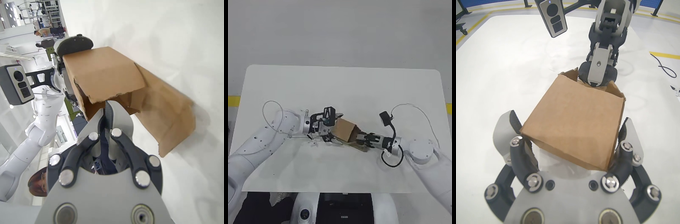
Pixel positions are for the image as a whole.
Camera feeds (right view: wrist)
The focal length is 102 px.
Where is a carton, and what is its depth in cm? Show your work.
Location: (575, 118)
Endpoints: (540, 99), (618, 133)
Apparent size = √((618 − 540)² + (133 − 99)²) = 85 px
Actual size ≈ 8.5 cm
Distance from the camera = focal length × actual size / apparent size = 102 × 8.5 / 85 = 10.2 cm
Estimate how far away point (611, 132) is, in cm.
9.6
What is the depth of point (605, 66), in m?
0.13
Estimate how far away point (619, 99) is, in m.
0.11
